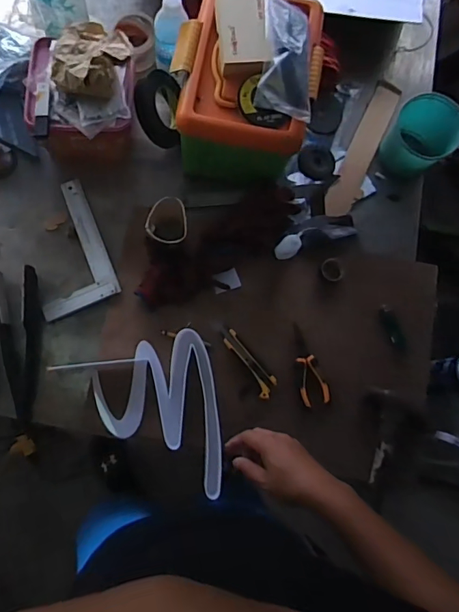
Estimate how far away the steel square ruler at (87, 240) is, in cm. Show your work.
Endpoints: (61, 184), (105, 299)
Physical span ≈ 23.1 cm
Span in pixels = √((105 − 61)² + (299 − 184)²) = 123 px
Focal length ≈ 460 px
Depth = focal length × physical span ÷ span in pixels = 460 × 23.1 ÷ 123 = 86.4 cm
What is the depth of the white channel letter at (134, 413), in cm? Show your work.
Endpoints: (47, 369), (212, 369)
Physical span ≈ 28.0 cm
Span in pixels = 212 − 47 = 165 px
Depth = focal length × physical span ÷ span in pixels = 460 × 28.0 ÷ 165 = 78.1 cm
